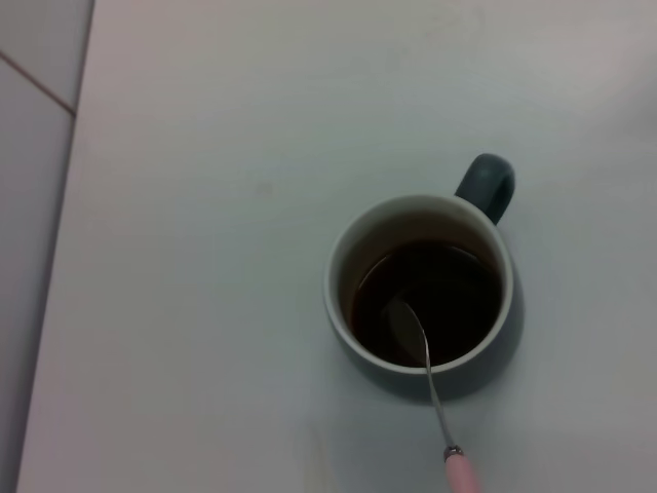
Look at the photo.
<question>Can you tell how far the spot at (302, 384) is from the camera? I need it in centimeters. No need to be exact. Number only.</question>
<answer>35</answer>
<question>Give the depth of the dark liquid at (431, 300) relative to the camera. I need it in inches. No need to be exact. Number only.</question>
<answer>13</answer>
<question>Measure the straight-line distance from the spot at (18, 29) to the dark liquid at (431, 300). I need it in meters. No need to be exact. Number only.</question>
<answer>0.31</answer>
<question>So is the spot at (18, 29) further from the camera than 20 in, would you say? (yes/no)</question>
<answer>no</answer>
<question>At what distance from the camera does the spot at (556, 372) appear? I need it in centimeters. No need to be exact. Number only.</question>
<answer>32</answer>
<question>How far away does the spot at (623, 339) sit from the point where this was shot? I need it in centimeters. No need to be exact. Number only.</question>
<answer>32</answer>
